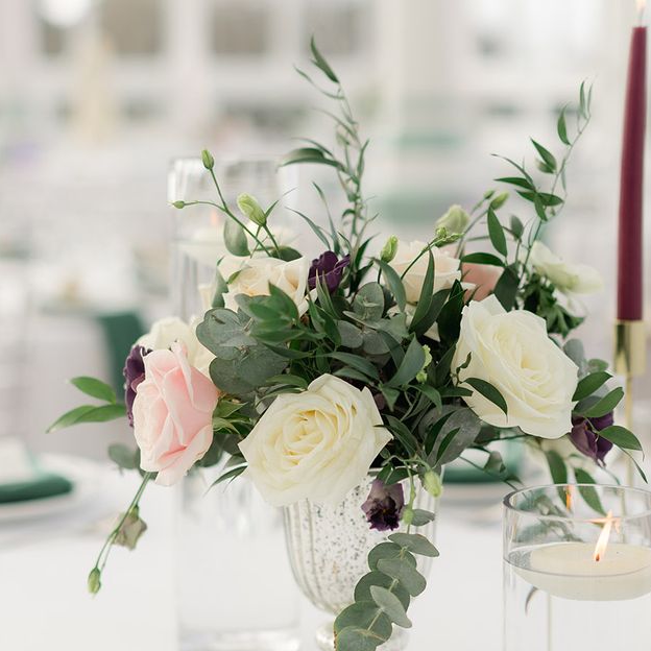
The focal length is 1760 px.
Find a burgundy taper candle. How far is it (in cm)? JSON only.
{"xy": [631, 182], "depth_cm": 133.0}
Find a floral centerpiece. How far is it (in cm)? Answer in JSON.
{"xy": [369, 364], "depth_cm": 112.7}
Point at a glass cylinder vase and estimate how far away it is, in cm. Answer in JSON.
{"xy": [231, 512], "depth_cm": 142.3}
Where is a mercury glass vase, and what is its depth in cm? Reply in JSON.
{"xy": [331, 592], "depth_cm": 124.3}
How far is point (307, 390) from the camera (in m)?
1.14
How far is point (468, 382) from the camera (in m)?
1.14
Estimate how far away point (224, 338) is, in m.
1.13
